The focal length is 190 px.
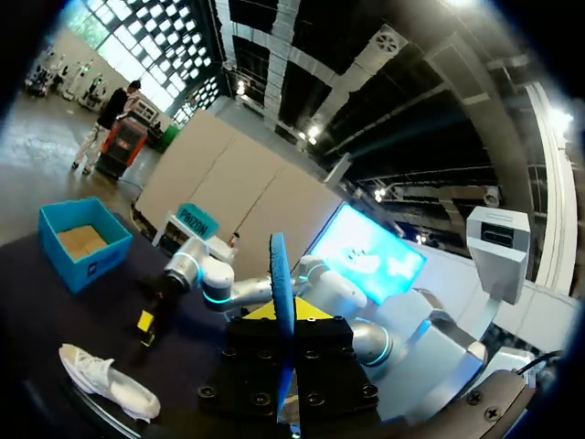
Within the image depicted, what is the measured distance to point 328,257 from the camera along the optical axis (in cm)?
191.9

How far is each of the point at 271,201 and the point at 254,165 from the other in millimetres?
485

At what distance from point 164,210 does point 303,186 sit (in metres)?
1.856

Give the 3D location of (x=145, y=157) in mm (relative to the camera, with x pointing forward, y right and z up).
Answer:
(3876, -3890, 1776)

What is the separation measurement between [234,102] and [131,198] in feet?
22.189

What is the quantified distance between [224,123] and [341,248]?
7.011 ft

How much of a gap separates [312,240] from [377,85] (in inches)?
157.26

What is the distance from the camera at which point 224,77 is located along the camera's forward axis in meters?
6.190

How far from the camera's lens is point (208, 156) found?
87.11 inches

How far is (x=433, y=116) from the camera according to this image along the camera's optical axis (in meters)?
2.872

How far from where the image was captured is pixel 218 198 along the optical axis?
7.248ft

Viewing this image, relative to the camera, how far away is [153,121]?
2.478 metres

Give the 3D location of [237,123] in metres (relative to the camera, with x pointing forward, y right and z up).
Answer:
(7.209, -2.291, 4.299)

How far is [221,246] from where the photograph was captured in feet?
6.185

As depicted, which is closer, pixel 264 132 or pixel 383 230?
pixel 383 230

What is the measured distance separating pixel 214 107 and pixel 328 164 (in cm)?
571.0

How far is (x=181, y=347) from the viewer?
501 millimetres

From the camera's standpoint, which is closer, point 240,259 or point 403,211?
point 240,259

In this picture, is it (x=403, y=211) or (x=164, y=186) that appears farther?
(x=403, y=211)

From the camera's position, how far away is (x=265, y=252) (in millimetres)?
2204

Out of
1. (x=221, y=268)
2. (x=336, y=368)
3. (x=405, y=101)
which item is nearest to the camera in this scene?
(x=336, y=368)

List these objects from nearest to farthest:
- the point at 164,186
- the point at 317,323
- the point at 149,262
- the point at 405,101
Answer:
1. the point at 317,323
2. the point at 149,262
3. the point at 164,186
4. the point at 405,101

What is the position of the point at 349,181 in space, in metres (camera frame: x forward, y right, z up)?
(7.551, 2.400, 1.743)
